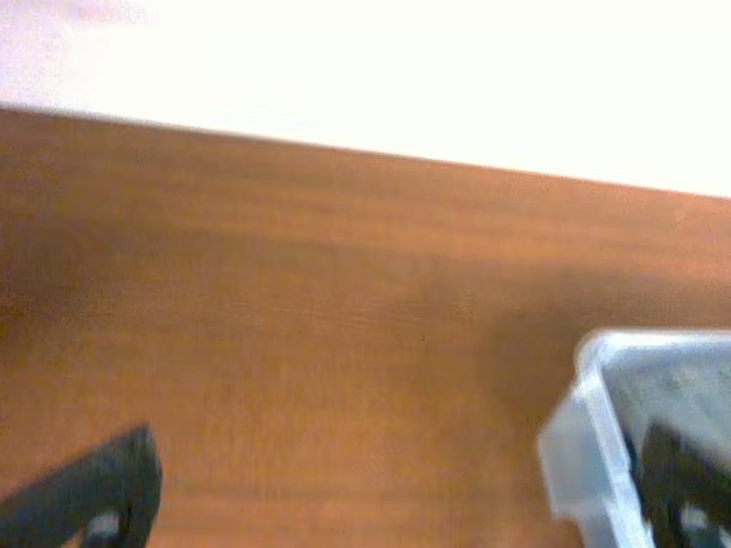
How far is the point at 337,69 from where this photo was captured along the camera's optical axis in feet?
1.657

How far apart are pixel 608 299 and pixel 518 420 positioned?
16.7 cm

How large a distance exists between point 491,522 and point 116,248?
399mm

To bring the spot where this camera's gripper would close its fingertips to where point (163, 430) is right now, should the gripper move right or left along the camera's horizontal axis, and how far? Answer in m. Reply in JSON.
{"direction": "left", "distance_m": 0.158}

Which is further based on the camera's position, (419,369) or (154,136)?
(154,136)

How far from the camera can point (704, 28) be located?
0.438m

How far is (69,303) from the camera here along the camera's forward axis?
437mm

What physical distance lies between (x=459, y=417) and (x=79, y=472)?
35.8 centimetres

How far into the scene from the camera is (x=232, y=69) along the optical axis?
514 millimetres

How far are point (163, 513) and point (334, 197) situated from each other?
320 millimetres

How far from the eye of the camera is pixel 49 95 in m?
0.553

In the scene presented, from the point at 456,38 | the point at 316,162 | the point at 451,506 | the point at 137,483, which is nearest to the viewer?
the point at 137,483

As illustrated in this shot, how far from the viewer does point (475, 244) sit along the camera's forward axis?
1.650 feet

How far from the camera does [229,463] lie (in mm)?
373

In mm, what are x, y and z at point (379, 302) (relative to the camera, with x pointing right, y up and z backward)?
(14, -26, -457)

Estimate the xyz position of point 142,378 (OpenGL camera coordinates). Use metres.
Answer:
(-0.176, -0.083, -0.405)

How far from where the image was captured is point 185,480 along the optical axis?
0.365 m

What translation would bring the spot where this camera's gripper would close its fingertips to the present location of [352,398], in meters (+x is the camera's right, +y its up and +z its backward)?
(-0.016, -0.067, -0.311)

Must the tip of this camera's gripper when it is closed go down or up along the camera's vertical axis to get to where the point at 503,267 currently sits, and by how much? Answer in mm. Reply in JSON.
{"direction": "up", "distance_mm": 41}

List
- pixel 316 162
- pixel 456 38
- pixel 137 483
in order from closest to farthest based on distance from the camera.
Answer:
pixel 137 483 < pixel 456 38 < pixel 316 162

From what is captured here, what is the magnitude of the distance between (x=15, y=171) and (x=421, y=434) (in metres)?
0.468

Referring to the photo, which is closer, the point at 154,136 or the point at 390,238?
the point at 390,238

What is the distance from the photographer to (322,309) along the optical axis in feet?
1.475

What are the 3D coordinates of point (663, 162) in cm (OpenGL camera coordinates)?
(36.1, 13.6, -57.1)

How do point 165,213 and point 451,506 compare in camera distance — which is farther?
point 165,213

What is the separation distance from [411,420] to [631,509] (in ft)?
0.582

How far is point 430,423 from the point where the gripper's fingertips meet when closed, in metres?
0.318
